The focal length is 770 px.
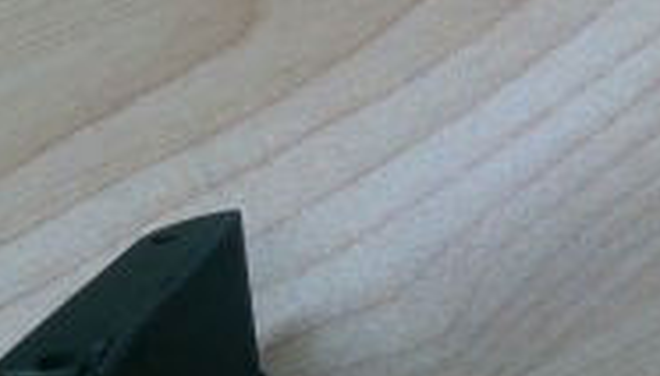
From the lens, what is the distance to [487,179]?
0.372 ft

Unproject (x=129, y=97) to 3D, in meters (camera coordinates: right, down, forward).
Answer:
(-0.031, -0.014, 0.132)

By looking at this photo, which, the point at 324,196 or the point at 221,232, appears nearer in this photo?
the point at 221,232

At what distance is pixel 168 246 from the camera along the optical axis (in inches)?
3.30

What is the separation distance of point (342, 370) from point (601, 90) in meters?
0.059

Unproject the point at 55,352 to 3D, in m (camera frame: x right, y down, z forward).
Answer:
(-0.021, 0.013, 0.065)

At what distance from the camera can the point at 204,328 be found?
0.260ft

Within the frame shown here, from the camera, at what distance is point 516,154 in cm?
11.5

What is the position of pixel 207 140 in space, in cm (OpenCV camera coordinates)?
(-1.8, -0.7, 12.5)

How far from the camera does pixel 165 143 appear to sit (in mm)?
126

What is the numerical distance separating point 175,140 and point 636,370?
0.253 ft

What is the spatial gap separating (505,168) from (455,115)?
12 mm

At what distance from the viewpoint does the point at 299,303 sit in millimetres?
108

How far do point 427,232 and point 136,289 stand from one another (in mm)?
48

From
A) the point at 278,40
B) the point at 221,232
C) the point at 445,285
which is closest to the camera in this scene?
the point at 221,232

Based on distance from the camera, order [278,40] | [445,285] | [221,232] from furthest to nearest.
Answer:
[278,40] → [445,285] → [221,232]

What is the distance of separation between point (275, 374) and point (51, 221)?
42 mm

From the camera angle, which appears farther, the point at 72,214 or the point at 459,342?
the point at 72,214

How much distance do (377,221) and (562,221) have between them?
2.7 centimetres

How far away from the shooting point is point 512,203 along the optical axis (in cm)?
11.1

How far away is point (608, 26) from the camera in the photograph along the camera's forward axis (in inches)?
4.90

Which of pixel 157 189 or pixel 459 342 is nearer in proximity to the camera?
pixel 459 342

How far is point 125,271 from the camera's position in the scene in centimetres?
7.9
